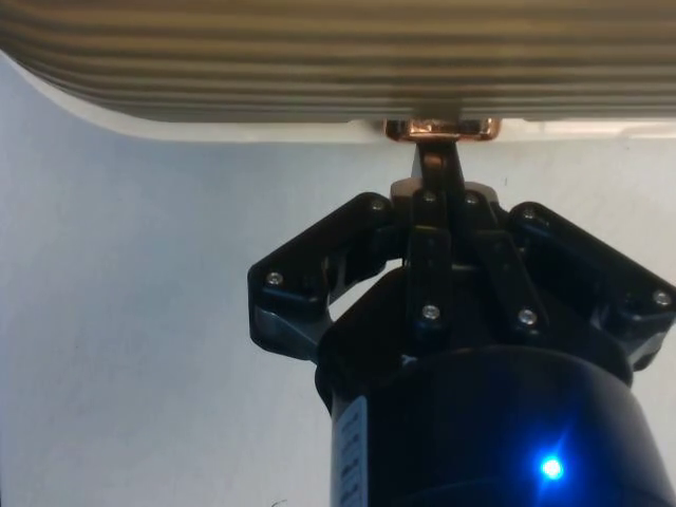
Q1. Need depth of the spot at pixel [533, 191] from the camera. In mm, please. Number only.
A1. 414

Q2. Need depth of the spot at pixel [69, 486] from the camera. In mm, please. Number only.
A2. 519

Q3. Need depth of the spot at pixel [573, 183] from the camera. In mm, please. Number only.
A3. 412

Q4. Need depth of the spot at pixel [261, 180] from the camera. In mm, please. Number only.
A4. 411

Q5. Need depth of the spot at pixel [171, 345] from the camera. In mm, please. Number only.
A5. 464

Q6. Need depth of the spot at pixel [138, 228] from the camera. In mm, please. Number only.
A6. 426

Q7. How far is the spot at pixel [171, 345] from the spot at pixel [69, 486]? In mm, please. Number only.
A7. 162

